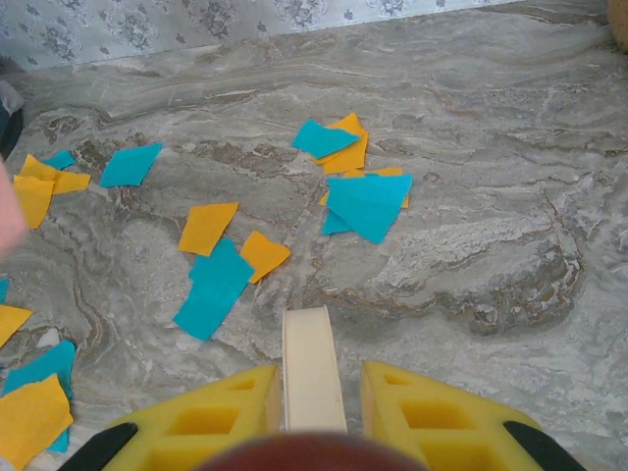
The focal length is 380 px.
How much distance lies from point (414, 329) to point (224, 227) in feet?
0.65

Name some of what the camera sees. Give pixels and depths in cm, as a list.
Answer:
- brush (312, 358): 15.6 cm
- marble worktop (471, 255): 31.5 cm

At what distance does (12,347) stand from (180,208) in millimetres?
191

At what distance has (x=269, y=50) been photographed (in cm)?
50.4

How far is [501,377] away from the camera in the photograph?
26.6 cm

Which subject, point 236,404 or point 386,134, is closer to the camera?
point 236,404

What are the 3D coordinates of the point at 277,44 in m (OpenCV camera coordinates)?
(-0.051, -0.255, 0.507)

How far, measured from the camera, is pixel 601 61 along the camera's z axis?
40.2 centimetres

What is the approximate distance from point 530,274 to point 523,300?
24 mm

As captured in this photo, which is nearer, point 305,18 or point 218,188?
point 218,188

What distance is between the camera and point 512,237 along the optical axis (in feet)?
1.04

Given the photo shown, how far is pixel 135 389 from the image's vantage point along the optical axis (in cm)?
30.2

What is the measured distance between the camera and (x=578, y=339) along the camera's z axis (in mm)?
271

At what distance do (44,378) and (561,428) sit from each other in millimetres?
393

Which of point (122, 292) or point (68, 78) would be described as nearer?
point (122, 292)

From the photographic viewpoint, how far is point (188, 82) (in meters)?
0.49

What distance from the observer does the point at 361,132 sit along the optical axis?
396 millimetres

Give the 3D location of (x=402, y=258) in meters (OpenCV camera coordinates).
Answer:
(0.074, 0.019, 0.324)
